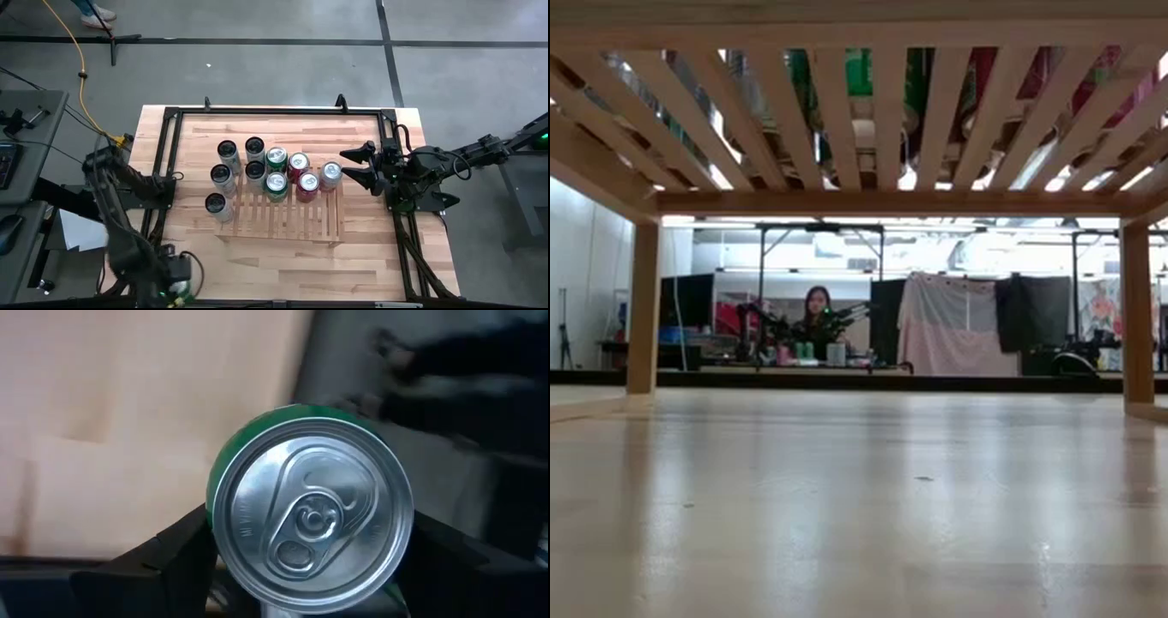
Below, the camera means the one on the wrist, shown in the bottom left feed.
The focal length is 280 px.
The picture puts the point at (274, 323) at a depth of 23.0 cm.
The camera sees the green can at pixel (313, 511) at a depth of 7.7 cm.
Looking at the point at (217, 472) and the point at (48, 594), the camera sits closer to the point at (48, 594).
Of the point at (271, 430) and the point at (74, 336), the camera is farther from the point at (74, 336).
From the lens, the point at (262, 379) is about 23.8 cm away.
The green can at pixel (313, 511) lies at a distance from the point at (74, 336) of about 21.7 cm.
